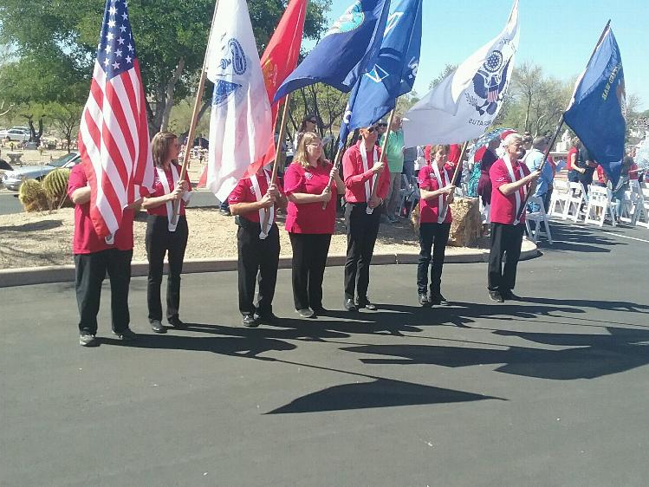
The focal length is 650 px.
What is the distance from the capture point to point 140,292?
301 inches

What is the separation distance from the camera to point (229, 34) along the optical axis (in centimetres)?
549

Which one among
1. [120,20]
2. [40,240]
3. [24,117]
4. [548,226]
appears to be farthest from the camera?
[24,117]

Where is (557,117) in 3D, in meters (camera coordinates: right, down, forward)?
(16.87, -9.13, 46.38)

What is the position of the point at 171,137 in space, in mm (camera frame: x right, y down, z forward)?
(-1401, -976, 5992)

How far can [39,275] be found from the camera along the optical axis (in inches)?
307

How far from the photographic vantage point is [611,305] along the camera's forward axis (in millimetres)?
7924

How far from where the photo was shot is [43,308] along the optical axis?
6.76 m

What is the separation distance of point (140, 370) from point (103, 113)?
205 cm

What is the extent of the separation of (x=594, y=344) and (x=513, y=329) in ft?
2.65

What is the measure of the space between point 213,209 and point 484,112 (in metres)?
7.67

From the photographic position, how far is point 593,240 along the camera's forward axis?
1341cm

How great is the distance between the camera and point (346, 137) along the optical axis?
6.03 meters

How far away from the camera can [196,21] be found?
48.7 ft

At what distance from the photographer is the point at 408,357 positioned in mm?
5653

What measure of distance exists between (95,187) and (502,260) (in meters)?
5.18

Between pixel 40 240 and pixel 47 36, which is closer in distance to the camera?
pixel 40 240

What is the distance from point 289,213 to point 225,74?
1748 millimetres

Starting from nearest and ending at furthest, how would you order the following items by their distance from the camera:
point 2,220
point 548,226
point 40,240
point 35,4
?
1. point 40,240
2. point 2,220
3. point 548,226
4. point 35,4

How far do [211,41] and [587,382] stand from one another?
4.20 m

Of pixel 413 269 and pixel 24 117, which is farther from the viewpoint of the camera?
pixel 24 117

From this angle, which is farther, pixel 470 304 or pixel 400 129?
pixel 400 129

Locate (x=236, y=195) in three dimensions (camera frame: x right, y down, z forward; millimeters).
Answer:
(-836, -455, 6156)
